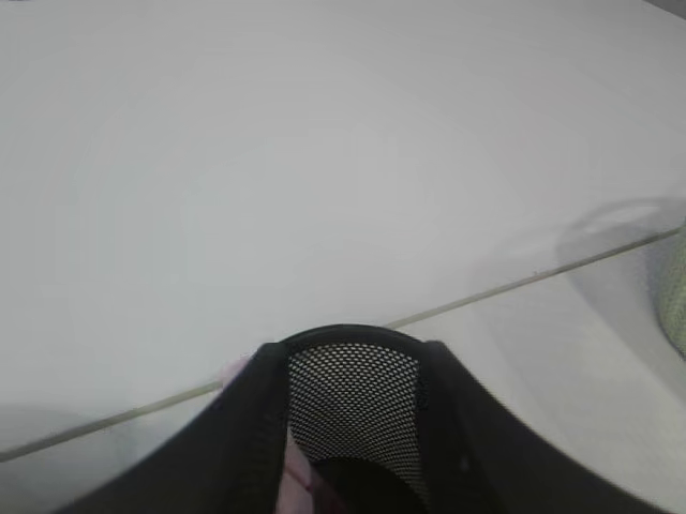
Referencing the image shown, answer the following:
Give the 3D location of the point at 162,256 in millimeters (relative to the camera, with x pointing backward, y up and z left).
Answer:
(-325, -11, 111)

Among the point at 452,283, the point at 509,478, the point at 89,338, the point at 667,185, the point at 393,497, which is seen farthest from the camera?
the point at 667,185

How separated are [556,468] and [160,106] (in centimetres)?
44.4

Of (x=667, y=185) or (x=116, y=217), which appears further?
(x=667, y=185)

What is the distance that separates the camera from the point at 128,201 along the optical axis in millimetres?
360

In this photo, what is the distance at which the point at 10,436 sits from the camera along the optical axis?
0.24 meters

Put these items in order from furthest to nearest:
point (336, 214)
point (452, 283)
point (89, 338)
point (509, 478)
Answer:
point (336, 214), point (452, 283), point (89, 338), point (509, 478)

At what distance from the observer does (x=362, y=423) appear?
194 millimetres

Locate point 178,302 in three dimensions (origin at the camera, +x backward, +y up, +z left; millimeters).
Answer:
(-300, -36, 94)

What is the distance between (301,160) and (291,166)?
0.01m

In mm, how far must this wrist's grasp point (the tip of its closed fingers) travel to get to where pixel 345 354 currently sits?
52

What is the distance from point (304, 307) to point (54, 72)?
1.165 ft

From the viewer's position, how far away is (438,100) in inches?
18.83

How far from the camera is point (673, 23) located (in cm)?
63.8

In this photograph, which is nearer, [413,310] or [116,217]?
[413,310]

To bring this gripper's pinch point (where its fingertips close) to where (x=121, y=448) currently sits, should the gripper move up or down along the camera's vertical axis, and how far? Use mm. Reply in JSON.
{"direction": "down", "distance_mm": 62}

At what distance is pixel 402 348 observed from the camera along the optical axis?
167 mm

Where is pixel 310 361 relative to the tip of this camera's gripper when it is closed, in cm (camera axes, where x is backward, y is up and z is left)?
(-5.0, -0.8, 1.3)

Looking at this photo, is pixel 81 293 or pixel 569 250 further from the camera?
pixel 569 250

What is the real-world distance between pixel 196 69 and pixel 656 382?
44.2 cm

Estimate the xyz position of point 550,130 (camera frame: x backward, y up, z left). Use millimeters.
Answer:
(-451, 92, -176)

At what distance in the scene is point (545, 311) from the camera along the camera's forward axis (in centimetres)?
30.8

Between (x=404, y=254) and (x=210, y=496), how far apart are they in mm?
277

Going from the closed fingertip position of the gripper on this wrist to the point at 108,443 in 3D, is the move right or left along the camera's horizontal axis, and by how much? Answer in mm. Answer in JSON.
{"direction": "left", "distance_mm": 108}

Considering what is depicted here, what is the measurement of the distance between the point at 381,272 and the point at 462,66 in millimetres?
296

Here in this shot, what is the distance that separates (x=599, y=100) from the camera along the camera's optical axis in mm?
494

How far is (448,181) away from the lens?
0.39 m
